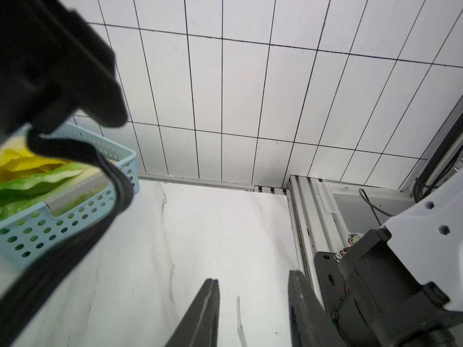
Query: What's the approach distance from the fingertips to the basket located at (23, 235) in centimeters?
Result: Close to 12.1 centimeters.
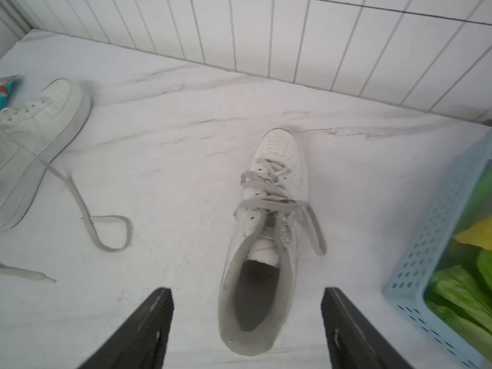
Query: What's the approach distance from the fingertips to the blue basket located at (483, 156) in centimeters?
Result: Close to 19.3 centimeters.
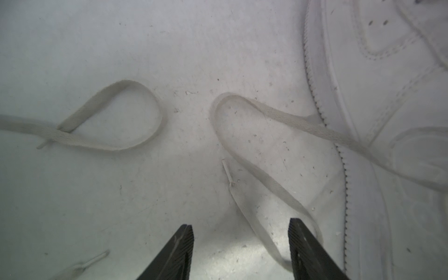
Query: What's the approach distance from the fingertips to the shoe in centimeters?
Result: Close to 3.1 centimeters.
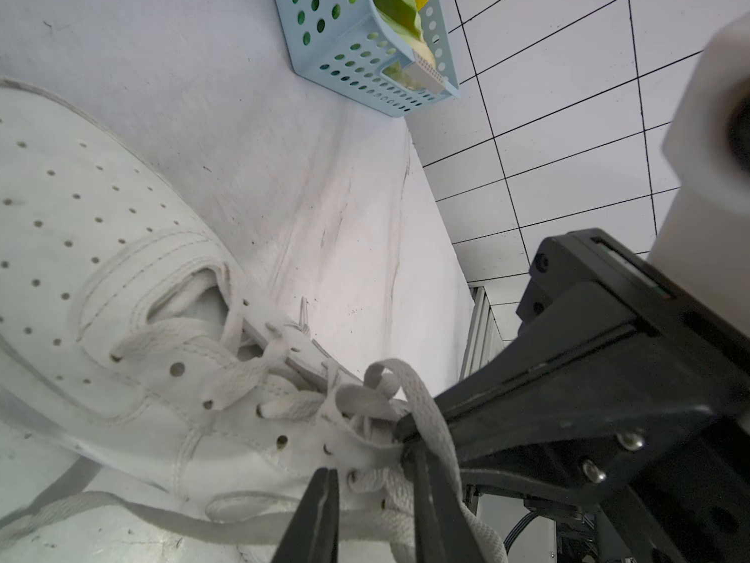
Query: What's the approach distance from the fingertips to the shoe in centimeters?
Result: Close to 1.8 centimeters.
